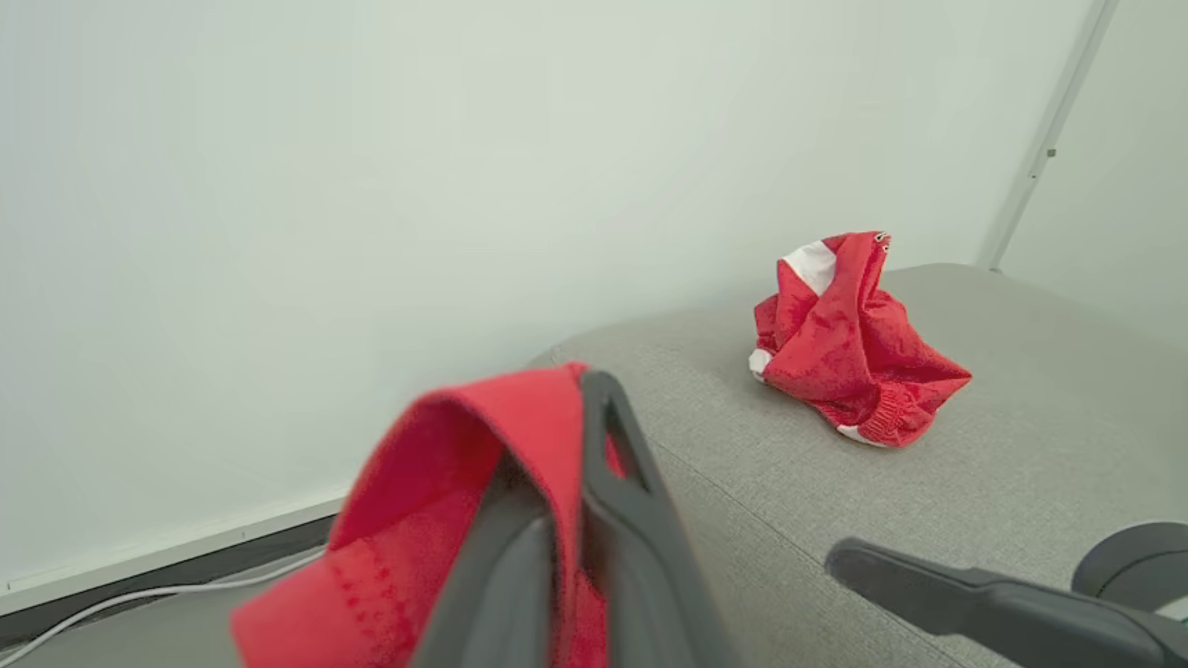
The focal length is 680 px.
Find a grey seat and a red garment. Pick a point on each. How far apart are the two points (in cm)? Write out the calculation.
Grey seat: pixel (1082, 444), depth ≈ 54.0 cm
Red garment: pixel (842, 354), depth ≈ 49.2 cm
Gap in the image plane ≈ 23.2 cm
Depth gap = 54.0 − 49.2 = 4.8 cm
Distance = √(gap in the image plane² + depth gap²) = √(23.2² + 4.8²) = 23.7 cm
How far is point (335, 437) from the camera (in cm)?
68.6
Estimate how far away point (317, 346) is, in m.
0.622
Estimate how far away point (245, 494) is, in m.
0.647
